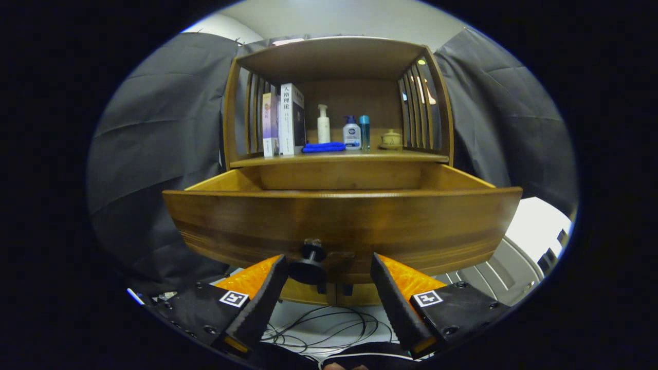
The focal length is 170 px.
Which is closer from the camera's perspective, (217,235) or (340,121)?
(217,235)

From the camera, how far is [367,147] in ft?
1.88

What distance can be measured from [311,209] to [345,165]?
1.005 feet

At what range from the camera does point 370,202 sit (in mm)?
131

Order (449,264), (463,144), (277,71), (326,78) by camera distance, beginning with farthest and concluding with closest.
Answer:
(463,144), (326,78), (277,71), (449,264)

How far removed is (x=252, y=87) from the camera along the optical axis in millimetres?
429

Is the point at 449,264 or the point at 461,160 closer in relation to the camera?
the point at 449,264

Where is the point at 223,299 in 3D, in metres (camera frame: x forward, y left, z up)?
(0.056, 0.058, -0.066)

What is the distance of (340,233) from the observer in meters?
0.14

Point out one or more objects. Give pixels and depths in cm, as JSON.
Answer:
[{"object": "lidded cup", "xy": [391, 138], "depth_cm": 54.0}, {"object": "folded blue cloth", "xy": [324, 147], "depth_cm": 51.6}, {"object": "white pump bottle", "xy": [324, 124], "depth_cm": 55.7}]

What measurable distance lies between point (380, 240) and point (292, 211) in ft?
0.28

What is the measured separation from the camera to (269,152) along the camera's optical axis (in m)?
0.49

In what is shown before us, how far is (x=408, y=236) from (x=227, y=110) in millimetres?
487

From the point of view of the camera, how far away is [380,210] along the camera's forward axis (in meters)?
0.13

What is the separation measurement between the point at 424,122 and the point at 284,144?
0.45m

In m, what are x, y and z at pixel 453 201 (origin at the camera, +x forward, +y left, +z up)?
(0.124, -0.108, -0.010)

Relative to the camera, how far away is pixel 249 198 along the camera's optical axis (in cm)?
14.2

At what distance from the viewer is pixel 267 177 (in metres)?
0.47
